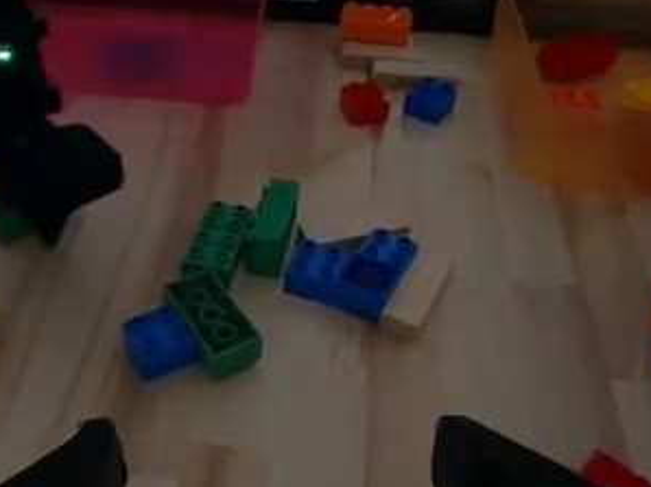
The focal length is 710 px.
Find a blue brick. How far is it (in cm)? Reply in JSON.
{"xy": [160, 341], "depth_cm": 39.5}
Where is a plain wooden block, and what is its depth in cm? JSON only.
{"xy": [407, 309], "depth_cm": 42.1}
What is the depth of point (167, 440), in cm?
37.7
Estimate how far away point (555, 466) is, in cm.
8.9
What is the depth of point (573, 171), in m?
0.520
